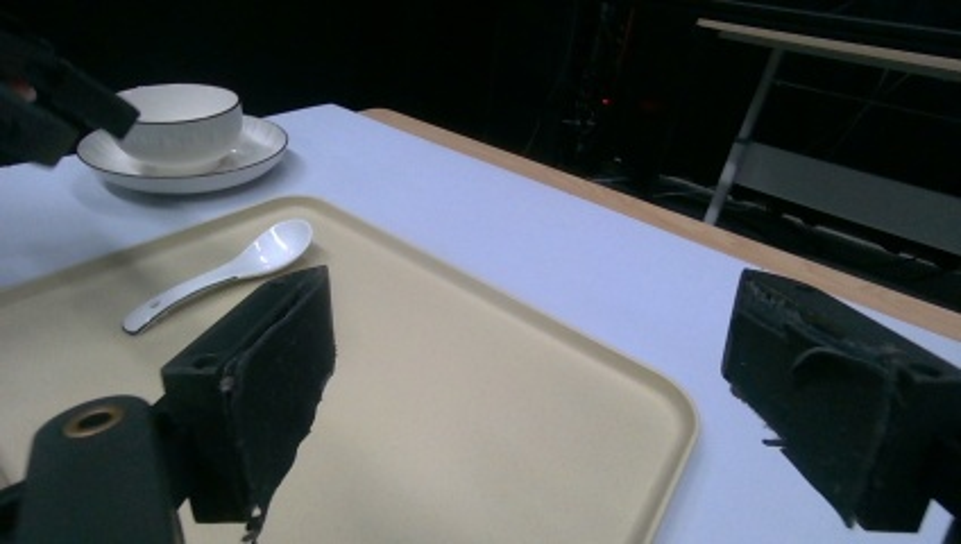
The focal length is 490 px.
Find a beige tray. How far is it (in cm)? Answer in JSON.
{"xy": [502, 436], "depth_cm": 26.2}
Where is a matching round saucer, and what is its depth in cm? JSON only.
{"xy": [168, 182], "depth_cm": 41.9}
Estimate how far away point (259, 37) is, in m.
1.02
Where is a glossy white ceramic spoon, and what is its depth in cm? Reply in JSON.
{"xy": [282, 243], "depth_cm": 36.6}
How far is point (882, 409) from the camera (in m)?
0.06
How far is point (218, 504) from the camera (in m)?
0.07
